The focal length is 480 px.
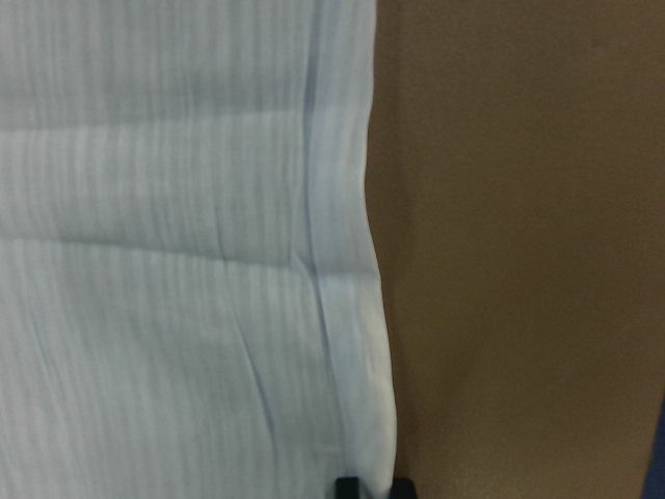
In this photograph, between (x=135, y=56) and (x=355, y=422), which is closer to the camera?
(x=135, y=56)

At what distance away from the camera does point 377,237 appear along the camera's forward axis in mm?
136

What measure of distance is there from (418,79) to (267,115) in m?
0.04

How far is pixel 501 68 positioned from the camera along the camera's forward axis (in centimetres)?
12.8

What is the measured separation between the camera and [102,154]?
0.13 metres

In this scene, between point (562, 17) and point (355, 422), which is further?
point (355, 422)

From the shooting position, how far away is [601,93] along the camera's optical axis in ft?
0.43

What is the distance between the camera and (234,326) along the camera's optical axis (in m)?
0.14

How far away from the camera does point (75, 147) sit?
0.426 feet

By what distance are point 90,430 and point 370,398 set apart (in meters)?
0.09

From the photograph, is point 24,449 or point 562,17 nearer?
point 562,17

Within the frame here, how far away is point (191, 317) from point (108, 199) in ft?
0.13

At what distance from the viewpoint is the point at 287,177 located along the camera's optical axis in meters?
0.13

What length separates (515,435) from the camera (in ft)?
0.49

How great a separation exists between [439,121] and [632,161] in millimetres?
56

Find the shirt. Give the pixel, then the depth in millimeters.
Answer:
(187, 261), 136 millimeters

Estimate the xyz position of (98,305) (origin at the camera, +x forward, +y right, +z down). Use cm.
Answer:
(13.9, -6.8, 1.7)

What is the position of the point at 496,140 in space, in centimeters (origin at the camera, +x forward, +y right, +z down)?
(13.2, 4.4, -2.9)
